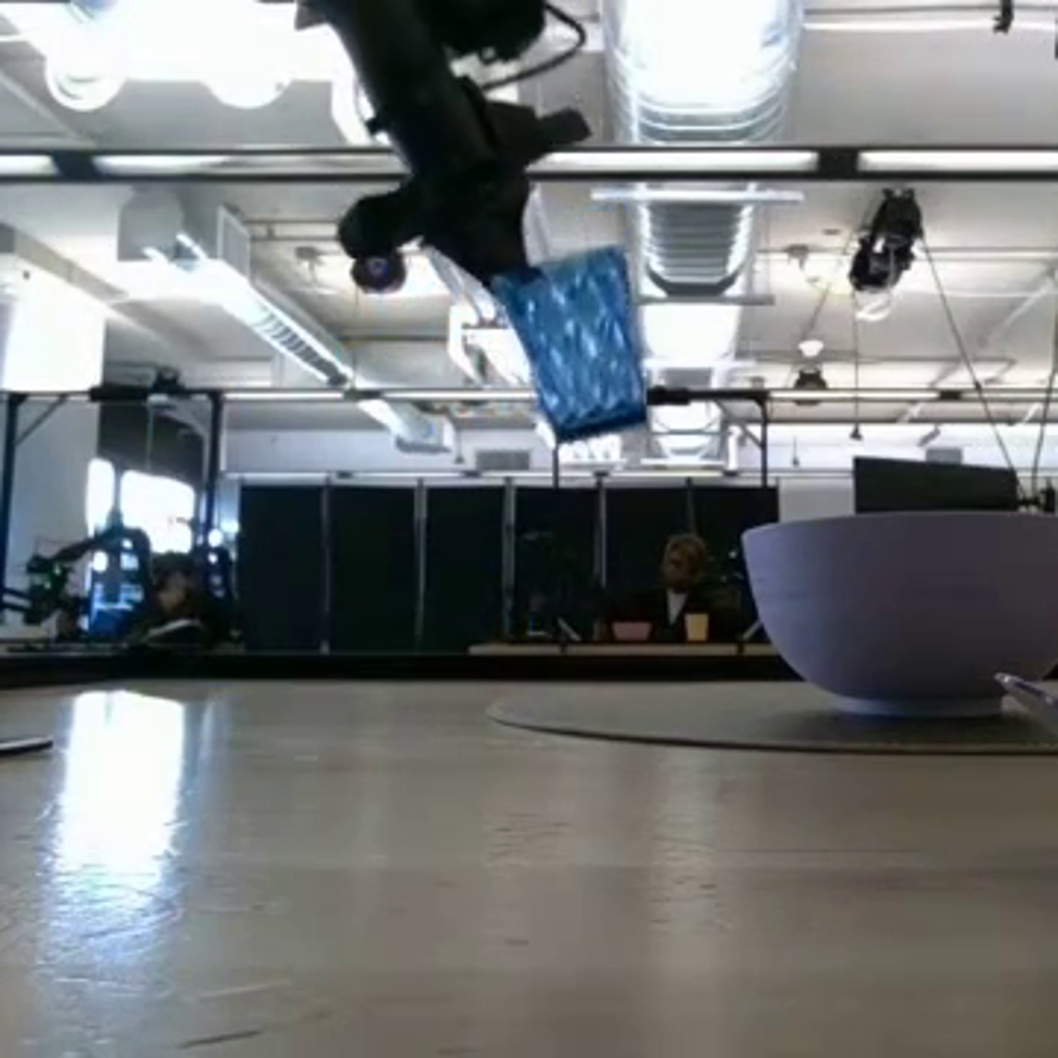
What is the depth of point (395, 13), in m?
0.566
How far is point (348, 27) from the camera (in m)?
0.569
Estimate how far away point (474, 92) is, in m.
0.613
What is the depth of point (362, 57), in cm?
57.5
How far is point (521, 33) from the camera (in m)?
0.640
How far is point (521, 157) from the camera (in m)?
0.558
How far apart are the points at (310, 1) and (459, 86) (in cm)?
9.3
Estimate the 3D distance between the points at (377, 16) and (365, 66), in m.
0.029
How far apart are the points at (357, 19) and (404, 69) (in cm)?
3.7
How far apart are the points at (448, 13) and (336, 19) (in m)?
0.068
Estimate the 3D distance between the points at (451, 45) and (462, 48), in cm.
1.2
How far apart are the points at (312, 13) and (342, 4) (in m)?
0.018
